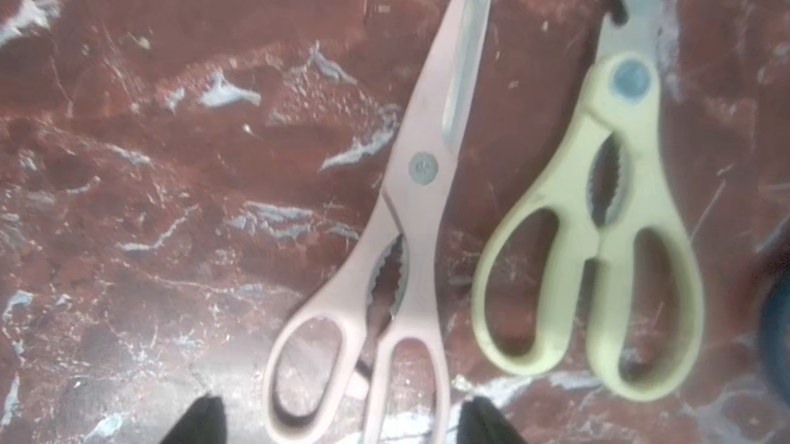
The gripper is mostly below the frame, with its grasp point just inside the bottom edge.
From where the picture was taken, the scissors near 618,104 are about 15.6 centimeters away.
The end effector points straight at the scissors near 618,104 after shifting 10.5 centimeters right and 4.4 centimeters up.
